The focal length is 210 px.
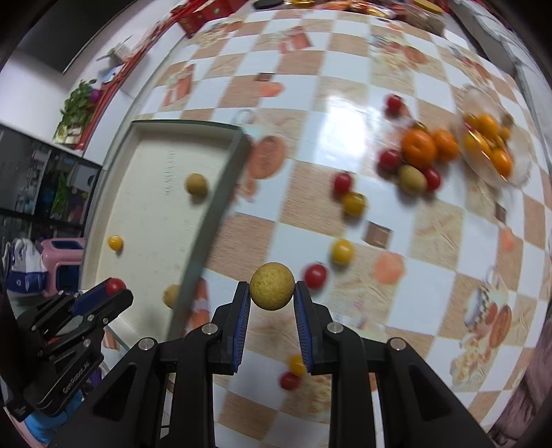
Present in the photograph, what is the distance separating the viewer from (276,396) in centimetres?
17.6

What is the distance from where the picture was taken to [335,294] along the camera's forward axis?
0.581ft

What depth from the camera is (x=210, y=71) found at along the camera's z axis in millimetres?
259

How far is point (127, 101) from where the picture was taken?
3.415ft

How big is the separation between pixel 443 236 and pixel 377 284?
0.08 metres

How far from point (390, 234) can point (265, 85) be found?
23.0 cm

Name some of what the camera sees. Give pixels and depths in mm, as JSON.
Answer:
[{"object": "tan longan", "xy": [272, 290], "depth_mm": 108}]

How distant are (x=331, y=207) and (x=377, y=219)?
1.75 inches

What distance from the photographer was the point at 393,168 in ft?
0.54

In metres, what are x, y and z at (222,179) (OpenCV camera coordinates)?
(-0.045, -0.051, 0.186)

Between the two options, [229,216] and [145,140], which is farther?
[145,140]

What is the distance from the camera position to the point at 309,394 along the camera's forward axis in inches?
6.61

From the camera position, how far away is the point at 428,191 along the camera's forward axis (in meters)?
0.16

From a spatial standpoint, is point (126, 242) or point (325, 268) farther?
point (126, 242)

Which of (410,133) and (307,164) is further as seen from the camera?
(307,164)

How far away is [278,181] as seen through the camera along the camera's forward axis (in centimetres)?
20.4

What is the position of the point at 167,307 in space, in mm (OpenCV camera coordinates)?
(-121, 85, 217)

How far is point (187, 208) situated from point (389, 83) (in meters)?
0.29
